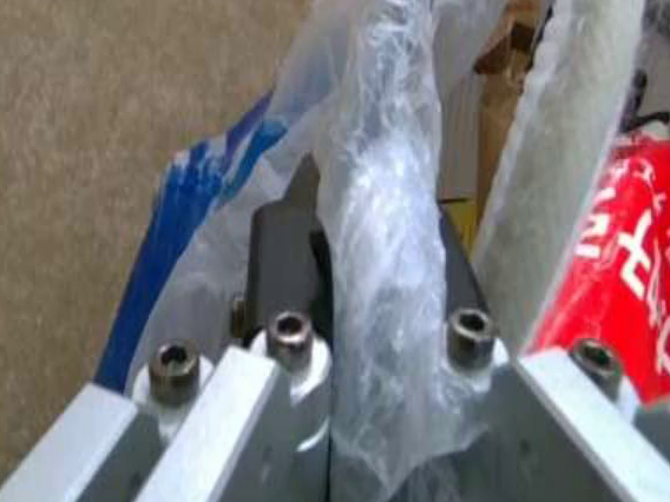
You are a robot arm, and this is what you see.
How far away does point (x=599, y=244) sit from the point where this was shot? Answer: 15.2 cm
Does point (x=661, y=294) or point (x=580, y=356) sit farther from the camera? Answer: point (x=661, y=294)
is the camera less than 100 cm away from point (x=43, y=121) Answer: yes
